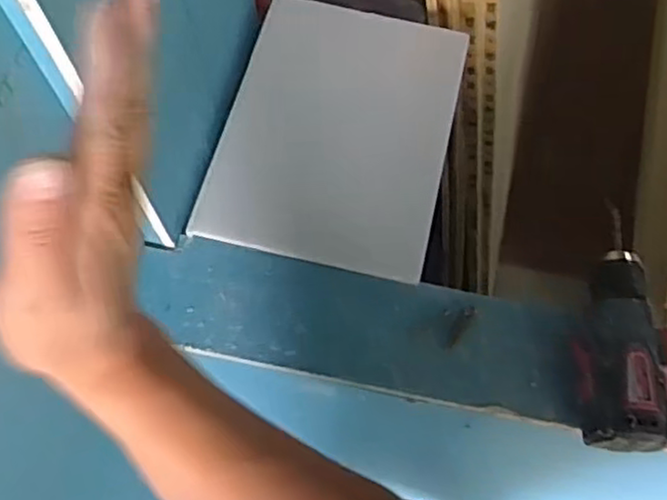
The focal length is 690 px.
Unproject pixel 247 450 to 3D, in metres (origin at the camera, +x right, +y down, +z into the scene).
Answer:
(-0.046, 0.107, 0.369)

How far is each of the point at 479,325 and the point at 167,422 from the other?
27.7 cm

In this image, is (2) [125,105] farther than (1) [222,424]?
No

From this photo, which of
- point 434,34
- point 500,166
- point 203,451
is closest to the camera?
point 203,451

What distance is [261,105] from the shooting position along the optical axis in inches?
24.20

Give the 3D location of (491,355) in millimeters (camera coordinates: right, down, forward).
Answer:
(122, 82, 525)

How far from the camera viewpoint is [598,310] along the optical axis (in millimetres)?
507

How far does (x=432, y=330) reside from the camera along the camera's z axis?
0.533 m

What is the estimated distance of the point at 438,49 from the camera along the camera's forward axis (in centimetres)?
61.5

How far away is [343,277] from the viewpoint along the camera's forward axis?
0.552m

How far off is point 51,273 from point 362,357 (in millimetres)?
311

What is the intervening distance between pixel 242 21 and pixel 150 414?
0.404 metres

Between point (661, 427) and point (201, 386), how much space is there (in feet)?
0.978

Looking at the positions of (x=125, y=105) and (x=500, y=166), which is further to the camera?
(x=500, y=166)

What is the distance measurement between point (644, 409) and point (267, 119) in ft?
1.244

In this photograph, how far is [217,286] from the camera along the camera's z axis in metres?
0.559

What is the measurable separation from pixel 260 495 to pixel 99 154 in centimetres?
20.4

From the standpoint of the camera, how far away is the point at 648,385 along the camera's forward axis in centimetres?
45.6

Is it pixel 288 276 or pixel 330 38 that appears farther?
pixel 330 38

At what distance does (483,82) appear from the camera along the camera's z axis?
81.2 cm

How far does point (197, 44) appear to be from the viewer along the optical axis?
21.20 inches

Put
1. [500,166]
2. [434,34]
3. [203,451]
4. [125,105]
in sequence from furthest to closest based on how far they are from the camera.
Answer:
[500,166] > [434,34] > [203,451] > [125,105]

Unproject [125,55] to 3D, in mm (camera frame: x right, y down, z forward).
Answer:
(-79, -73, 266)
